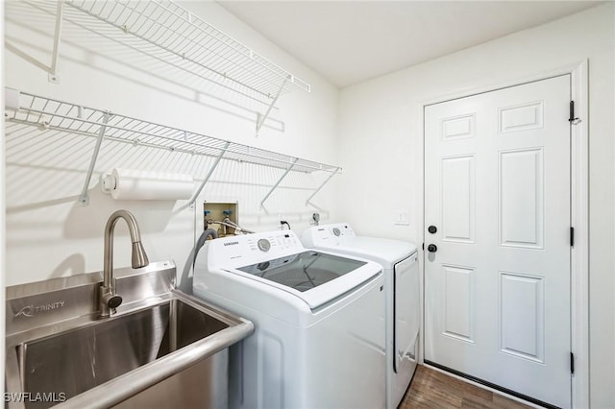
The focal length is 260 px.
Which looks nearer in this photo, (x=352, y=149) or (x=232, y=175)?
(x=232, y=175)

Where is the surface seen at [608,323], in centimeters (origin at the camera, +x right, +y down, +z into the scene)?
(182, 72, 157)

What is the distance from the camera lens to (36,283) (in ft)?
3.18

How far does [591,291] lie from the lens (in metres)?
1.62

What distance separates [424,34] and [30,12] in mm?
2144

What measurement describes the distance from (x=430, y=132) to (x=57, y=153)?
94.0 inches

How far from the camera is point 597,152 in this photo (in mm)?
1602

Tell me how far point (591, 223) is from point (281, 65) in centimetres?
234

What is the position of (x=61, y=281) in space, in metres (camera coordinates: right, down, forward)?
(-0.95, 0.30, 1.01)

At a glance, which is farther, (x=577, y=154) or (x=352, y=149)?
(x=352, y=149)

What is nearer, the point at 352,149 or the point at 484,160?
the point at 484,160

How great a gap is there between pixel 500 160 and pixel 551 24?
925mm

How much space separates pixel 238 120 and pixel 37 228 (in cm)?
113

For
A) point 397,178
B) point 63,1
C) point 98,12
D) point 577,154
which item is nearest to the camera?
point 63,1

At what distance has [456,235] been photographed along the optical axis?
2.10m

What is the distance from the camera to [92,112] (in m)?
1.11

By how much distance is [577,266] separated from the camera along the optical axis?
1.66 meters

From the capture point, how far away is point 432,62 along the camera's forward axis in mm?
2199

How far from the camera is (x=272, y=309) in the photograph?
0.99 m

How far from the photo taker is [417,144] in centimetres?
225

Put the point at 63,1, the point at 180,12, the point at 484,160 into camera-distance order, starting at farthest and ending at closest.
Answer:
the point at 484,160 > the point at 180,12 > the point at 63,1

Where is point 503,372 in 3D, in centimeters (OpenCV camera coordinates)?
(143, 123, 191)

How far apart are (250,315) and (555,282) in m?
2.01
